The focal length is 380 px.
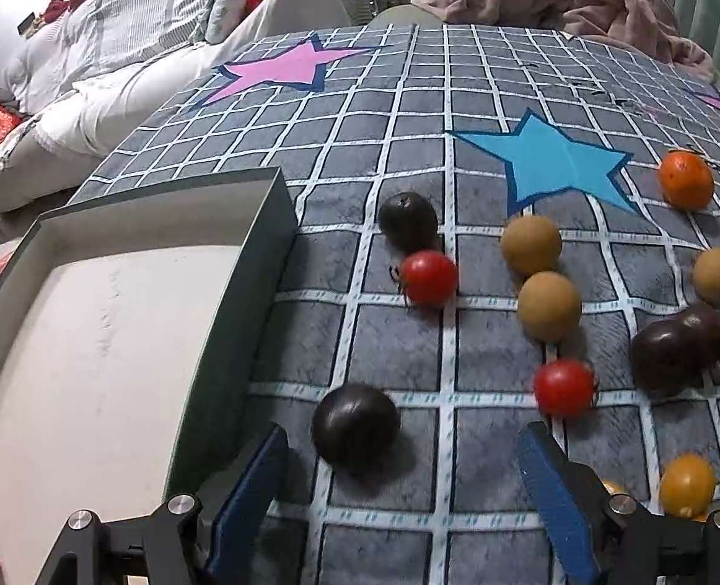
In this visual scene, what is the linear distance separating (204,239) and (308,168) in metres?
0.08

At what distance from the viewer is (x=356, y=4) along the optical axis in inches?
30.82

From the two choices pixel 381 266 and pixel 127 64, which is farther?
pixel 127 64

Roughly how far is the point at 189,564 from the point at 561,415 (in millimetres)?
116

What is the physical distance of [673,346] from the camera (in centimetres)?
10.2

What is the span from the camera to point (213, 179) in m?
0.18

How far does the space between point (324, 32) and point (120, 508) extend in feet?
1.96

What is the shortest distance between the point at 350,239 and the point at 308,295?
37mm

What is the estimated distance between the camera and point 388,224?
16.5 centimetres

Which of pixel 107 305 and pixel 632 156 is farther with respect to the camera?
pixel 632 156

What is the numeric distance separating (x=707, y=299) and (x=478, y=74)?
0.926 ft

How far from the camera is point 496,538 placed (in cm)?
9.4

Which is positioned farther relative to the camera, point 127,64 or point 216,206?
point 127,64

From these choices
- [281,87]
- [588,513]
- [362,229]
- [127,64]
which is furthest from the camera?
[127,64]

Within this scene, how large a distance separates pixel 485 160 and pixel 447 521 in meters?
0.19

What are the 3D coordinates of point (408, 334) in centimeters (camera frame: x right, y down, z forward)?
(1.8, 1.6, 14.4)

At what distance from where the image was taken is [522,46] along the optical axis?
374mm

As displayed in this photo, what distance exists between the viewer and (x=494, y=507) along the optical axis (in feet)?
0.33

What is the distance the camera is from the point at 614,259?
153 mm

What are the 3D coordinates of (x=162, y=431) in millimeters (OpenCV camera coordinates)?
(-80, 52, 130)

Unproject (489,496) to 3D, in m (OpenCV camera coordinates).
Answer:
(0.040, 0.064, 0.103)

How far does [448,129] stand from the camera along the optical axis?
23.7 centimetres

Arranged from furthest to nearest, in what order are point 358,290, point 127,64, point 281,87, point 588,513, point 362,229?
point 127,64
point 281,87
point 362,229
point 358,290
point 588,513
